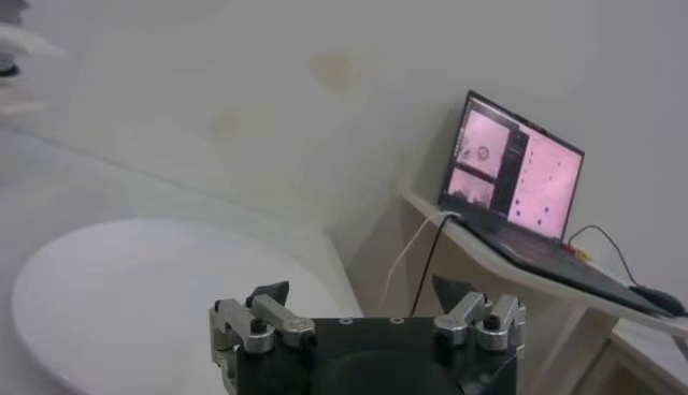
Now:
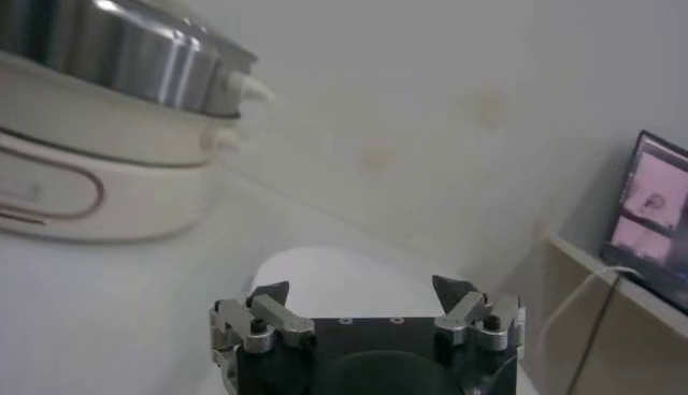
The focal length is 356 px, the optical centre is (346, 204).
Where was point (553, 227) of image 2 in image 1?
[404, 183]
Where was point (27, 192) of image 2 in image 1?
out of view
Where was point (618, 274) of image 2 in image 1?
[445, 217]
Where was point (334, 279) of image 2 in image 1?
[161, 249]
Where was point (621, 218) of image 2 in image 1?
[455, 169]
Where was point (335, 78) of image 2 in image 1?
[171, 37]
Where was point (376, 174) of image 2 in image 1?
[229, 140]
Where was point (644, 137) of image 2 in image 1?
[471, 97]
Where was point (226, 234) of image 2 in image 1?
[22, 212]
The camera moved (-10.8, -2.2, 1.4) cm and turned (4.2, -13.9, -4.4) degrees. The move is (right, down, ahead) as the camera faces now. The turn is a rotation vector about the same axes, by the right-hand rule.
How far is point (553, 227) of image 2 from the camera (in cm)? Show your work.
Match in image 1: (404, 183)
Lens distortion: small
Corrected for the turn = (404, 183) rotated by (-4.2, 13.9, 4.4) degrees = (499, 217)
Disparity in x = 499 − 553 = -54 px
Pixels from centre = 499 − 346 = 153 px
Depth = (focal length × move right − pixels from centre × move ahead) ÷ disparity = (356 × (-10.8) − 153 × 1.4) ÷ (-54) = (-3844.8 − 214.2) ÷ (-54) = -4059 ÷ (-54) = 75.2 cm
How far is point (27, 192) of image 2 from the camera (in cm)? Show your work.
Match in image 1: out of view, so can't triangulate
Depth by eye ≈ 29.5 cm
